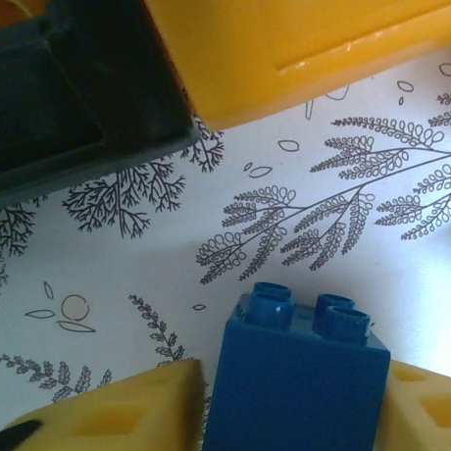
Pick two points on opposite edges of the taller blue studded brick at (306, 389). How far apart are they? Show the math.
Real span ~ 3.2 cm
Opposite edges: (217, 373), (381, 404)
Span in pixels = sqrt((381 - 217)**2 + (404 - 373)**2) = 167 px
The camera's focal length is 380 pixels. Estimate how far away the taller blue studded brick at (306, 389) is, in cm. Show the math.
Depth = focal length * real span / span in pixels = 380 * 3.2 / 167 = 7.3 cm
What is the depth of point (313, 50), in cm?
6.5
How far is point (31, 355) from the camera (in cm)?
10.2
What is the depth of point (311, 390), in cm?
7.1
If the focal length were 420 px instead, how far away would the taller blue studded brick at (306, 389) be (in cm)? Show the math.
Depth = focal length * real span / span in pixels = 420 * 3.2 / 167 = 8.0 cm
